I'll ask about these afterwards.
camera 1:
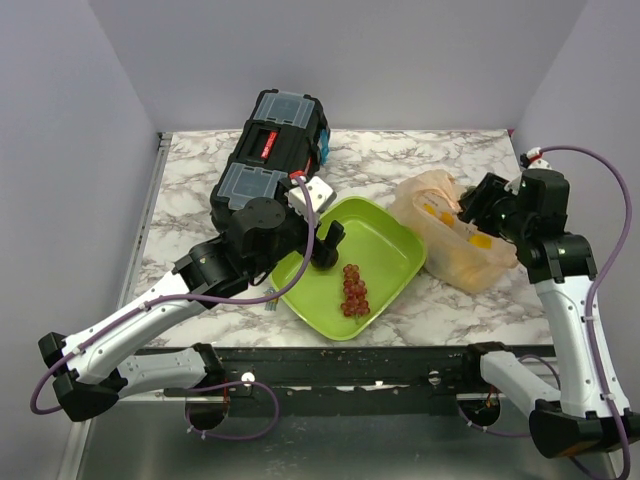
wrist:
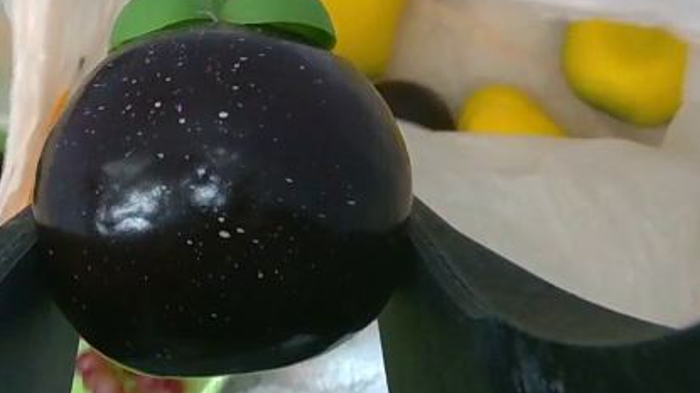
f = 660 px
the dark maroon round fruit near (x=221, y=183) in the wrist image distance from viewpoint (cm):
9.6
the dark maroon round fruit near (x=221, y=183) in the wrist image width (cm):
6.2
